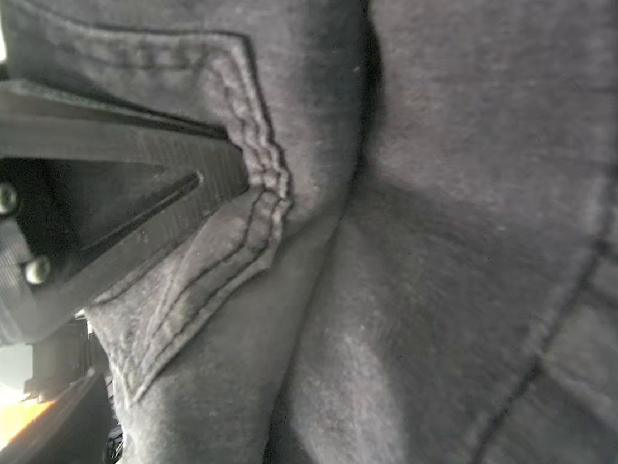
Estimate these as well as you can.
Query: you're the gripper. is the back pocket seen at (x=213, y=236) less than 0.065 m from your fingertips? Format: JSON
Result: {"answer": true}
